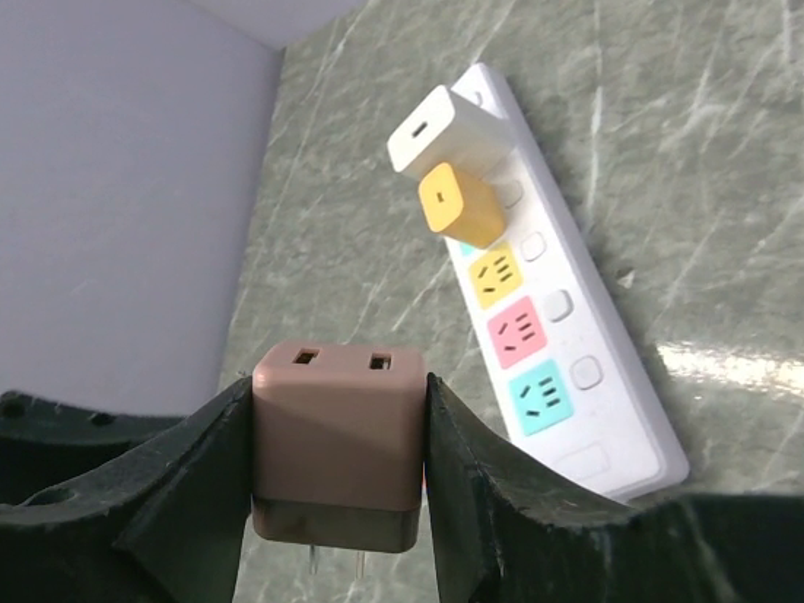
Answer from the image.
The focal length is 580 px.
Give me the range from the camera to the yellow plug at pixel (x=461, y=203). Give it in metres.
Approximately 0.334 metres
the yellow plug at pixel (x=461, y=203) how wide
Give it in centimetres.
Approximately 5.9 centimetres
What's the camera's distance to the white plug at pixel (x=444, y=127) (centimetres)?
Approximately 33.6 centimetres
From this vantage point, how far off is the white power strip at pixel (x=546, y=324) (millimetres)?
Approximately 323 millimetres
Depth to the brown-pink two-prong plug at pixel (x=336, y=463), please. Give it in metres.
Approximately 0.131 metres
